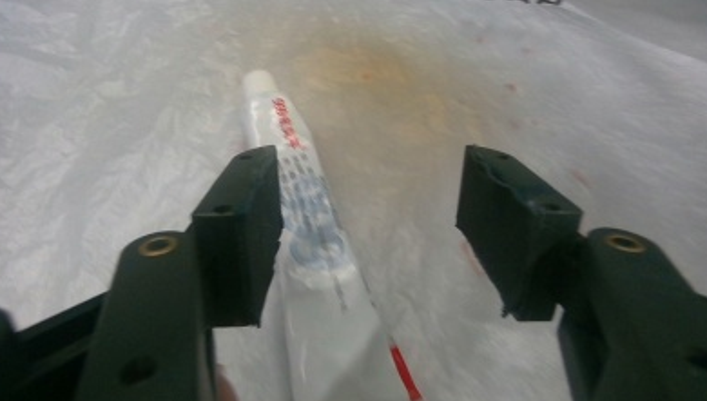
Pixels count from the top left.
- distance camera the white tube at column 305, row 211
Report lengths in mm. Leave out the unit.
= 120
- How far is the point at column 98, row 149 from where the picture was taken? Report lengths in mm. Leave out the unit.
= 141
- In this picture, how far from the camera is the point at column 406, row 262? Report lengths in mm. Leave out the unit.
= 131
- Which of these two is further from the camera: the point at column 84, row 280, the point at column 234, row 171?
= point at column 84, row 280
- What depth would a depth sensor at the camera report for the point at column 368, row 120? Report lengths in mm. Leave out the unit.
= 167
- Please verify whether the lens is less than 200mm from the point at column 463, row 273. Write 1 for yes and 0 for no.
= 1
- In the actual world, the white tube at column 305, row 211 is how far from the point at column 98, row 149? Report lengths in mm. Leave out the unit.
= 83
